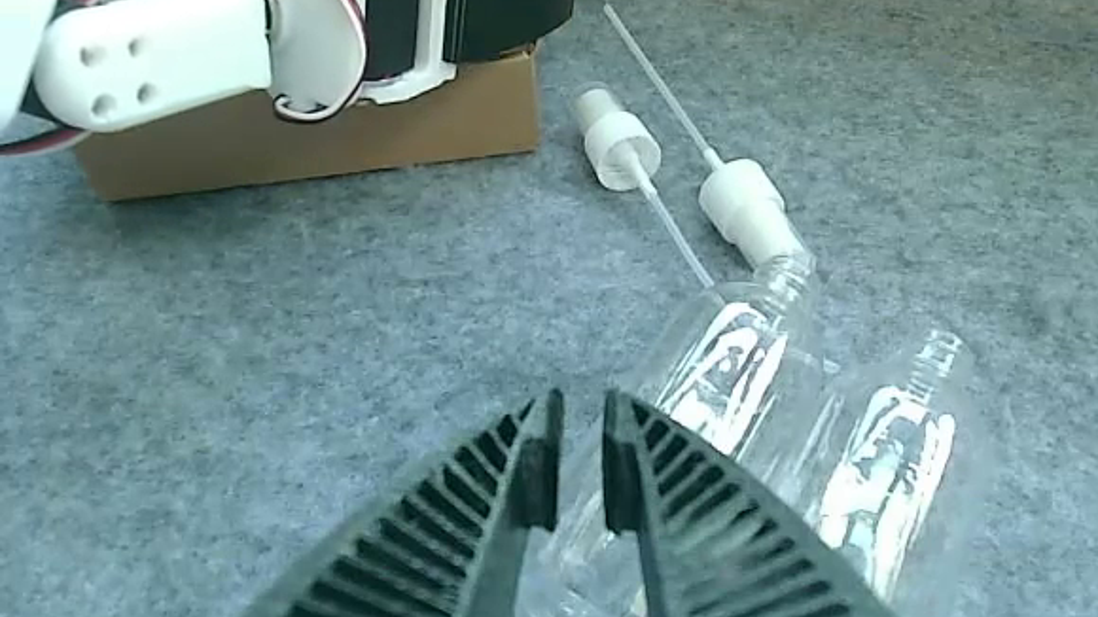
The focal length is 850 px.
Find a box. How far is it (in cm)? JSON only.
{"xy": [220, 144], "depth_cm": 28.1}
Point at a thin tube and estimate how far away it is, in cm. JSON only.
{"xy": [612, 16], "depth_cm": 37.7}
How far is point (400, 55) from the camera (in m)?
0.24
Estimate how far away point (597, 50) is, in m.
0.36
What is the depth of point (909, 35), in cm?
35.9
